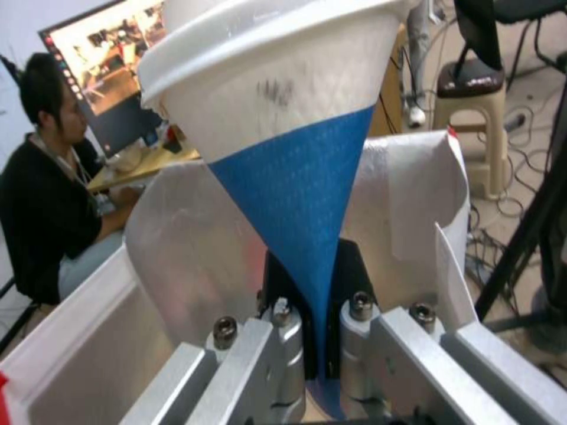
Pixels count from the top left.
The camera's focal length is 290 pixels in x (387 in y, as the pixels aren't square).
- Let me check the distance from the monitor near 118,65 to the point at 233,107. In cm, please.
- Just about 122.5cm.
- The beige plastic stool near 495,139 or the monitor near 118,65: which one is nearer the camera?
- The monitor is closer.
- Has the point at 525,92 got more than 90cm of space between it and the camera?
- Yes.
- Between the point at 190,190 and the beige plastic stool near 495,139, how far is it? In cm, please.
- They're about 157.6cm apart.
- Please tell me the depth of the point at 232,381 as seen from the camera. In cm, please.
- About 7.1cm.
